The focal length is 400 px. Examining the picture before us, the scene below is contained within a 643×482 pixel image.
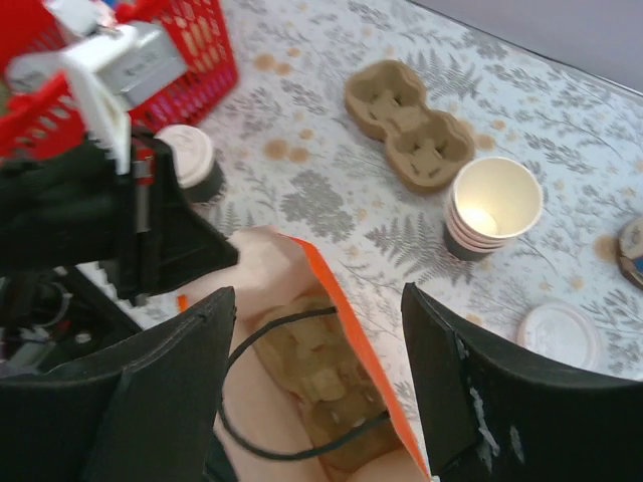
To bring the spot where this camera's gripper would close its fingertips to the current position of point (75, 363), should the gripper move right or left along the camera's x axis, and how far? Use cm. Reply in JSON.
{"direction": "left", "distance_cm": 4.7}

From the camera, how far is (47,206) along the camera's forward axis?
0.649 feet

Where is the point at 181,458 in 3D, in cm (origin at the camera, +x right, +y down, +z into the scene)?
(-3.3, 5.0, 9.2)

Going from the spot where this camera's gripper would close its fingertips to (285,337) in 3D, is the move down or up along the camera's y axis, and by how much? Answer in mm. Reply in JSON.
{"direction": "down", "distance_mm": 86}

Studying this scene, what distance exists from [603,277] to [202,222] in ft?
1.671

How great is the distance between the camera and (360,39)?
68.0cm

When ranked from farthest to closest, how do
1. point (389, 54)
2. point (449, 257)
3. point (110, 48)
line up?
point (389, 54)
point (449, 257)
point (110, 48)

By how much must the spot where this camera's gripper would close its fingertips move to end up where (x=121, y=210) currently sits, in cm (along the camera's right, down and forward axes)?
(-10.6, -3.8, 6.1)

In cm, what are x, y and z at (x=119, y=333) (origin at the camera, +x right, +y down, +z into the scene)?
(-29.3, 12.8, 56.6)

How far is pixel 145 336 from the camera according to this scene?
0.094 m

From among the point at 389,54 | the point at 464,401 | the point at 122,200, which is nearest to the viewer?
the point at 464,401

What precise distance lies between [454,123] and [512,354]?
506mm

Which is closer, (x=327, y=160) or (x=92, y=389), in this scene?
(x=92, y=389)

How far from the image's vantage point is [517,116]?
0.596 m

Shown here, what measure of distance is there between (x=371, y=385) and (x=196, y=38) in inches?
19.98

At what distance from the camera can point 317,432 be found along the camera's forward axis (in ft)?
1.445

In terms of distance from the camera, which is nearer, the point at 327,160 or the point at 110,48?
the point at 110,48

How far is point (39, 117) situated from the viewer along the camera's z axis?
42.5 cm

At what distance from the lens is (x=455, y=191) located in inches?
15.81

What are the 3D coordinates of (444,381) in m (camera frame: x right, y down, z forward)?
(0.030, 0.034, 0.098)

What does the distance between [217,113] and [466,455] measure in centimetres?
67.5

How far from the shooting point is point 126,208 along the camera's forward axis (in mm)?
210

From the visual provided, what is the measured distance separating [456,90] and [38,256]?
0.608 m

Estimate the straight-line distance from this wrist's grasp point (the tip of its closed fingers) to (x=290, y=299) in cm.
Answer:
26.3

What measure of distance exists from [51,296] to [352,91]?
0.525 metres

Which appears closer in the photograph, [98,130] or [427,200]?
[98,130]

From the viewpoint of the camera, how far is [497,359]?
0.260 ft
